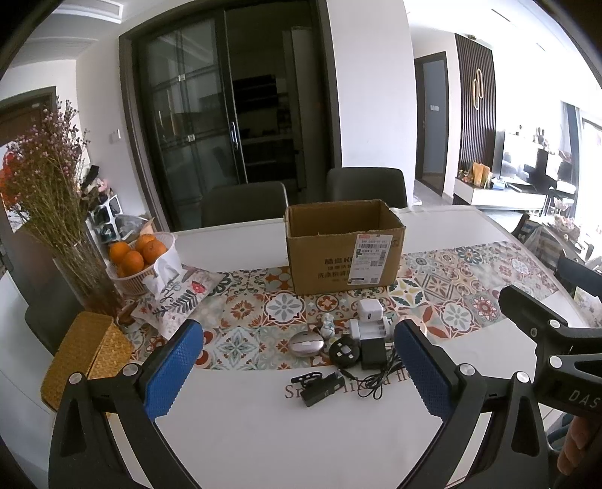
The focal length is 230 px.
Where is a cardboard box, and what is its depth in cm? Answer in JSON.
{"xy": [333, 240], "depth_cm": 42.2}
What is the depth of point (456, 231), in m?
0.671
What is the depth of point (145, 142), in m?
1.388
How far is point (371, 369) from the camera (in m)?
0.347
